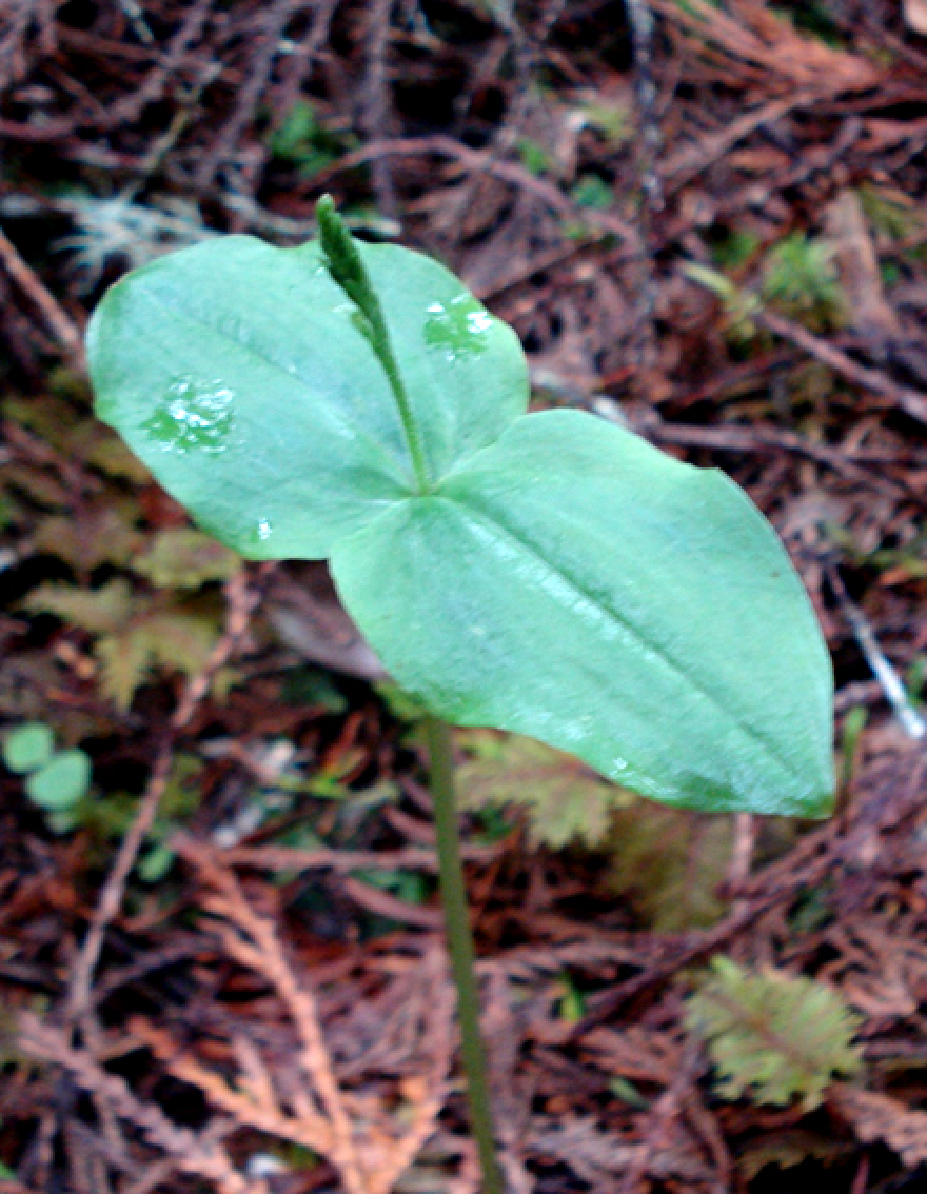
1. The pair of opposite leaf at pixel 475,516, length end to end? No need to be exact.
About 9 centimetres.
2. How far from the pair of opposite leaf at pixel 475,516 is the plant stem at pixel 460,946? No need to be exact.
About 5 centimetres.
